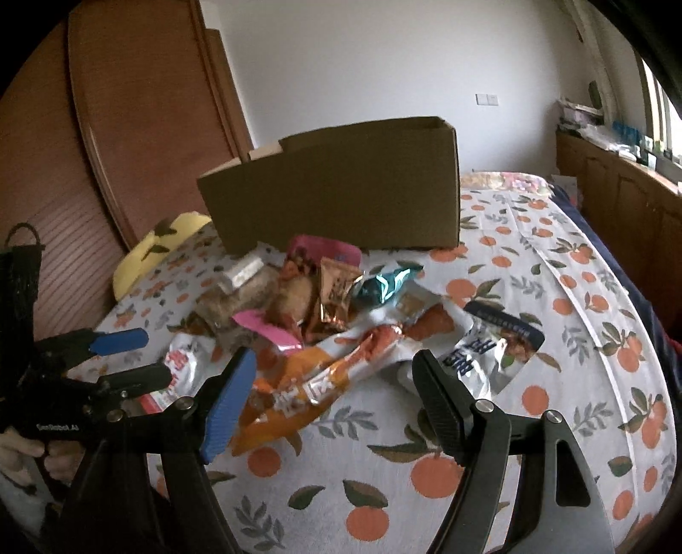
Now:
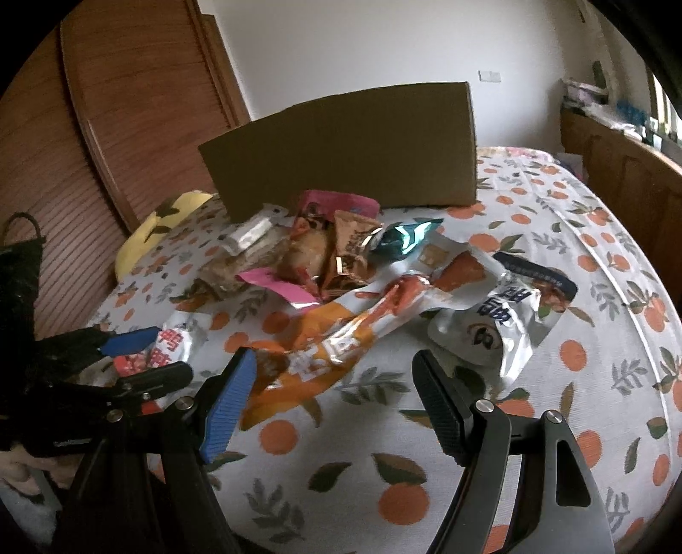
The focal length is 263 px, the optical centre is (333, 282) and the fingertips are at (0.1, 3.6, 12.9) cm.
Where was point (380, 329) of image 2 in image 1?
[354, 374]
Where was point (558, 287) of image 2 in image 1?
[525, 337]
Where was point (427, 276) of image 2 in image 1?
[401, 325]
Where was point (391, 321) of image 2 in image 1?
[365, 368]
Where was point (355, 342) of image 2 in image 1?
[331, 386]
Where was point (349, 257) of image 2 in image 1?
[331, 305]
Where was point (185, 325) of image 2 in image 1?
[189, 347]
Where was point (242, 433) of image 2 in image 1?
[233, 458]
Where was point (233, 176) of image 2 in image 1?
[229, 211]
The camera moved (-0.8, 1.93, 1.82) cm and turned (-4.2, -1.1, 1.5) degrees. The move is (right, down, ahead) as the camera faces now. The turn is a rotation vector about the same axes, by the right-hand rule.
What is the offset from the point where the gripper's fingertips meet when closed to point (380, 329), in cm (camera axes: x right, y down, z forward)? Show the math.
Same point in image 1: (354, 374)
Lens distortion: too large to triangulate
Depth ~ 13.6 cm
Right of the camera = (x - centre x) * depth / focal length = (380 - 333) * 13.6 / 263 = 2.4 cm
Down from the camera = (y - centre y) * depth / focal length = (329 - 282) * 13.6 / 263 = 2.4 cm
Offset = (right, down, depth) - fingertips = (2.4, 2.4, 13.6) - (0.1, 3.6, 12.9) = (2.3, -1.2, 0.7) cm
Would closing now pinch that exact spot? maybe
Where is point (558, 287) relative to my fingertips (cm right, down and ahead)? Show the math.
Same point in image 1: (525, 337)
Lens distortion: too large to triangulate
Depth ~ 11.3 cm
Right of the camera ~ 13.2 cm
Down from the camera ~ 0.3 cm
Offset = (right, down, depth) - fingertips = (13.2, 0.3, 11.3) - (0.1, 3.6, 12.9) = (13.1, -3.3, -1.6) cm
Would closing now pinch that exact spot? no
